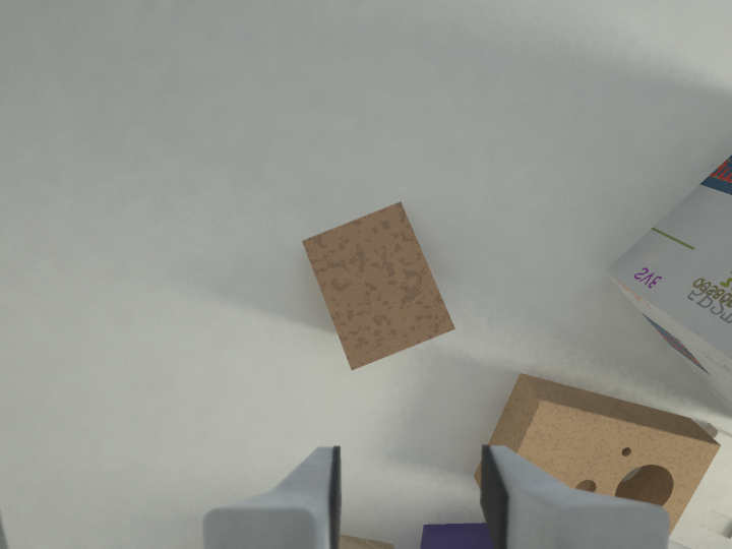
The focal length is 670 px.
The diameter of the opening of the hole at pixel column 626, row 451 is 5 millimetres.
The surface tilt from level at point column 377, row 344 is 35°.
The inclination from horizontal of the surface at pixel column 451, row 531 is 90°.
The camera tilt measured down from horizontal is 69°.
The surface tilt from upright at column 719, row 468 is 90°.
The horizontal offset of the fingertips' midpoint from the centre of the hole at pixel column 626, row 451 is 174 millimetres.
